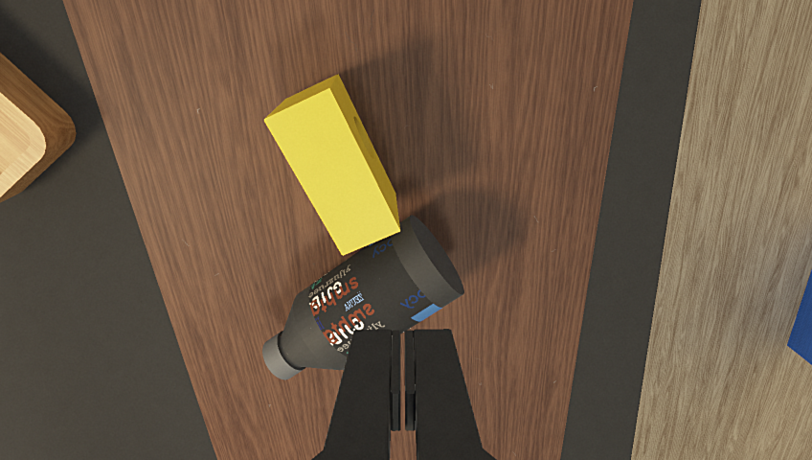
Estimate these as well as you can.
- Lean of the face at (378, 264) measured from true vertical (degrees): 33 degrees
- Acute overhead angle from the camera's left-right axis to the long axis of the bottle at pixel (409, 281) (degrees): 36 degrees
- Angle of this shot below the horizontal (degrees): 64 degrees
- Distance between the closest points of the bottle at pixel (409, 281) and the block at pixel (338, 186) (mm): 9 millimeters
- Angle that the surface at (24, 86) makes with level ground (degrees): 90 degrees
